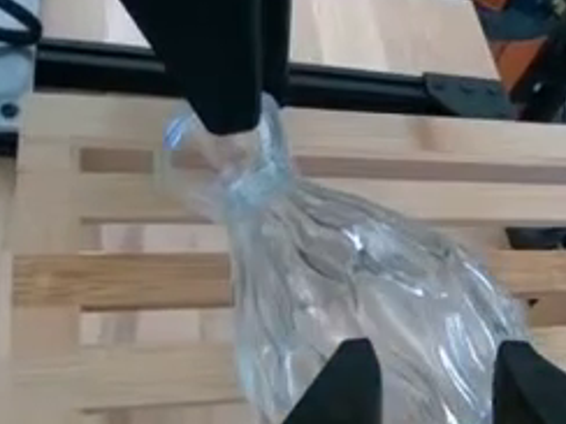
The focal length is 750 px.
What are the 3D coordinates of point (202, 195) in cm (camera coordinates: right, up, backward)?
(-2.2, 0.4, -21.6)

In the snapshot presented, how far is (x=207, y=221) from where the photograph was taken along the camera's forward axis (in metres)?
0.215

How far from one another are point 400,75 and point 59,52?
0.715ft

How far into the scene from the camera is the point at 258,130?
0.570ft

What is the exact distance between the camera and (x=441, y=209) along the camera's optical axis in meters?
0.233

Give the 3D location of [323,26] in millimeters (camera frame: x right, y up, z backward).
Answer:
(31, 131, -546)

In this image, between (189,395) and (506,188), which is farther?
(506,188)

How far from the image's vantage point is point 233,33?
6.35 inches

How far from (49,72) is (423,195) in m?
0.276

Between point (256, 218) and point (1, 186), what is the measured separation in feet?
0.907

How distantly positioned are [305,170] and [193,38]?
7.8 cm

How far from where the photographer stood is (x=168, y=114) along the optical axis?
233 mm

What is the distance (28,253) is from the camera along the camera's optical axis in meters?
0.194

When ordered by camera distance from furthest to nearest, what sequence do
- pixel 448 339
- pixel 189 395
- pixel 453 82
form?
pixel 453 82, pixel 189 395, pixel 448 339

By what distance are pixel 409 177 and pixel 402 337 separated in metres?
0.103

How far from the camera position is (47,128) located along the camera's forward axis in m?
0.218

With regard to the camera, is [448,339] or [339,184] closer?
[448,339]

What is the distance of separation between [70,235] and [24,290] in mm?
19

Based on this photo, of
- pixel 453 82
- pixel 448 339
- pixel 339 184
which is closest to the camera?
pixel 448 339

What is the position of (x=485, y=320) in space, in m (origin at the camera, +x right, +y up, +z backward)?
(0.042, -0.022, -0.149)

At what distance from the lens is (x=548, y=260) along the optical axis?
23.3cm

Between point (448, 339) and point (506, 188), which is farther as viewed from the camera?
point (506, 188)

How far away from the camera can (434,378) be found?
142 millimetres
